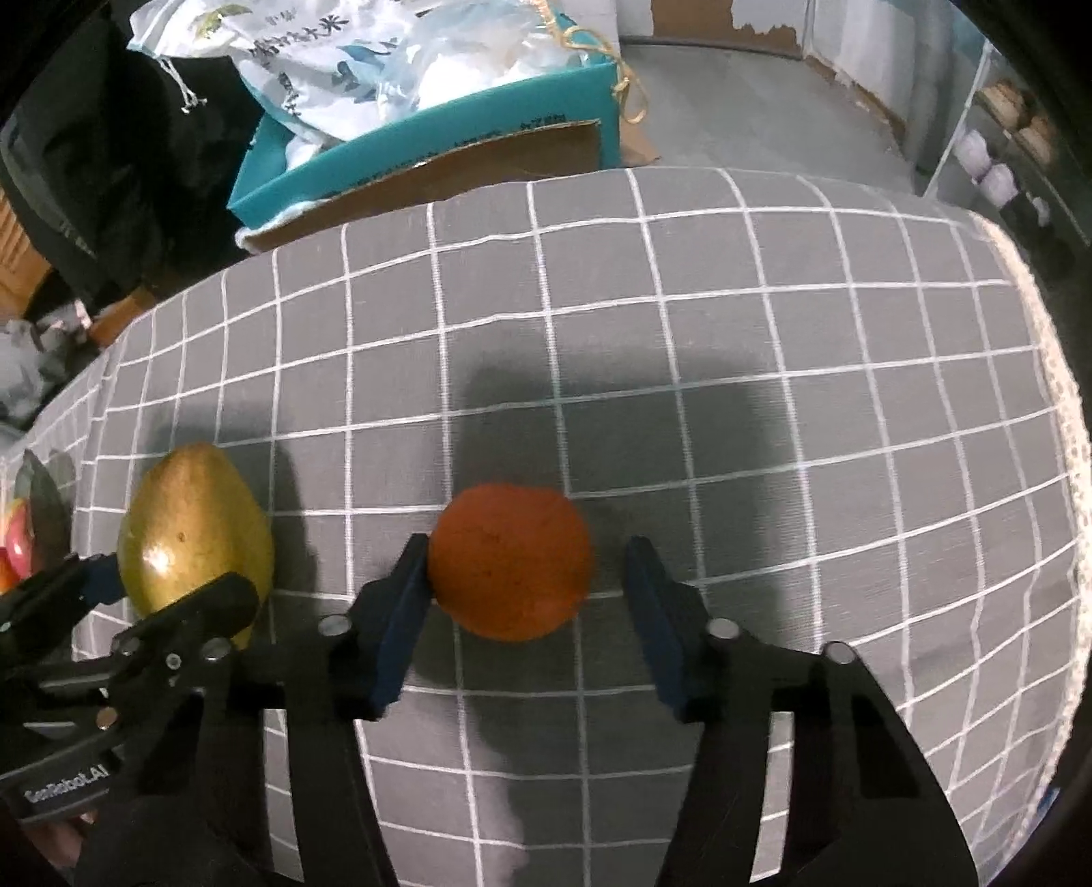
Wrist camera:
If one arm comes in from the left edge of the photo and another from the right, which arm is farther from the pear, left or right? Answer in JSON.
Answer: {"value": "right"}
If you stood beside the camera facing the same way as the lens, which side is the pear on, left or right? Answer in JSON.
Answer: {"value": "left"}
